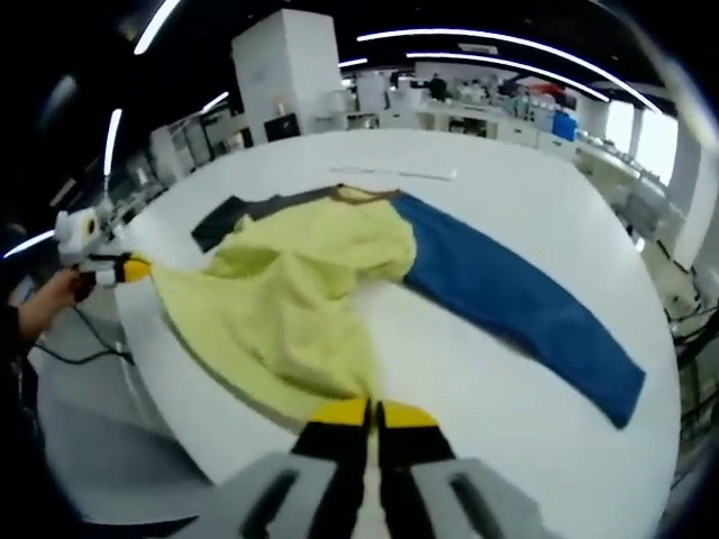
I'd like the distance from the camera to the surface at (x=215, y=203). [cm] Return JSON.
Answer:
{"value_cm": 53.2}
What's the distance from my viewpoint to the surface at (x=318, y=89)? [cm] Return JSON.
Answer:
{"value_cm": 213.1}
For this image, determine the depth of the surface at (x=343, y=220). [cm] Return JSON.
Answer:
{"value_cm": 33.1}
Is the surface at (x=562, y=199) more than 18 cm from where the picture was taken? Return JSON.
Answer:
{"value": true}
